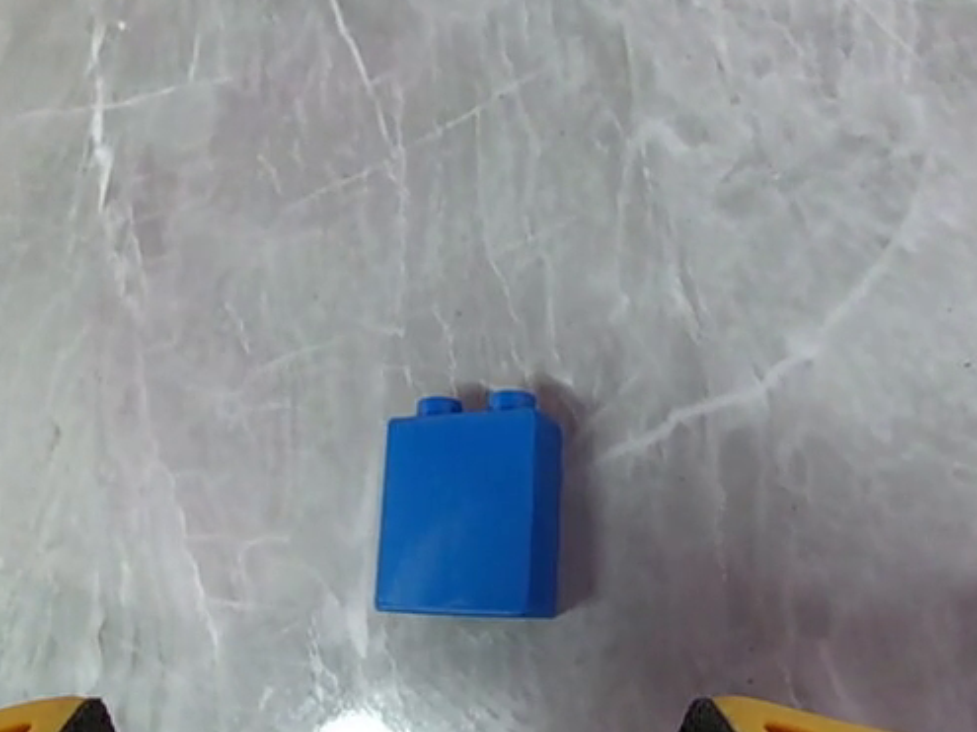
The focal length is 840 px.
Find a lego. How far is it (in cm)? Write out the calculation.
Position in the image: (468, 535)
Edges: (466, 614), (472, 411)
Span in the image = √((472 - 466)² + (614 - 411)²) = 203 px
True span ≈ 3.8 cm
Distance from the camera = focal length · true span / span in the image = 840 · 3.8 / 203 = 15.7 cm
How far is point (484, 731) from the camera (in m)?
0.149
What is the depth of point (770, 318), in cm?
14.7
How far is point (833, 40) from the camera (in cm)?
15.5
